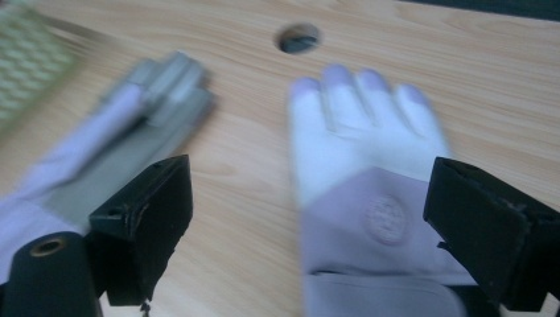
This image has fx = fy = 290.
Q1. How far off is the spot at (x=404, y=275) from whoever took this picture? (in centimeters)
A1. I'd estimate 15.2 cm.

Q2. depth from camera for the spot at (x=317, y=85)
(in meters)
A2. Close to 0.230 m.

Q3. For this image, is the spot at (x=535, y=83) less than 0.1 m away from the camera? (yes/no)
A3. No

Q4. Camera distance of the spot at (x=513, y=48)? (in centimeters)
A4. Looks like 25.0 cm.

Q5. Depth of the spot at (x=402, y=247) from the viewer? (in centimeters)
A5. It's 15.9 cm away.

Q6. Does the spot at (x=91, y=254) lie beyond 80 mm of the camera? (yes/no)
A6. No

